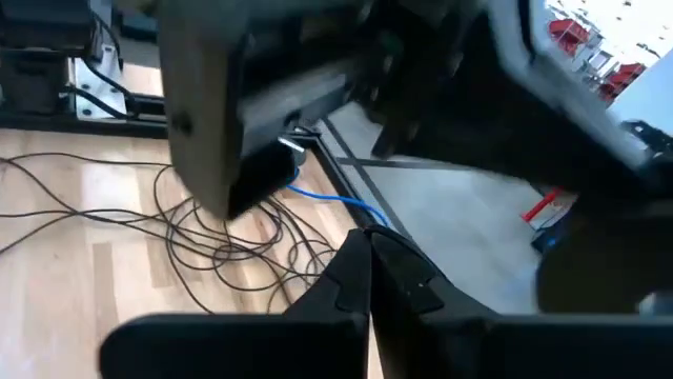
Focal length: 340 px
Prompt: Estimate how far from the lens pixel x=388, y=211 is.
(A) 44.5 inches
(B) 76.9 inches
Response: B

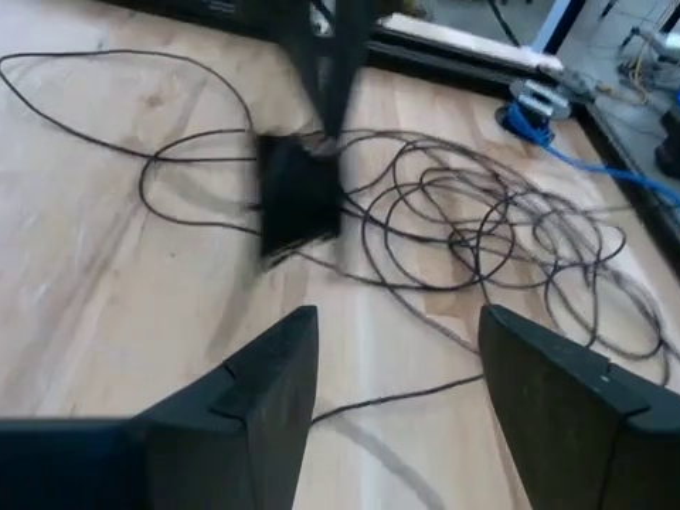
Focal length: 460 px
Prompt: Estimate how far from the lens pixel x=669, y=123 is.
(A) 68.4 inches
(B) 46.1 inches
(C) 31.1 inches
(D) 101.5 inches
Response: D

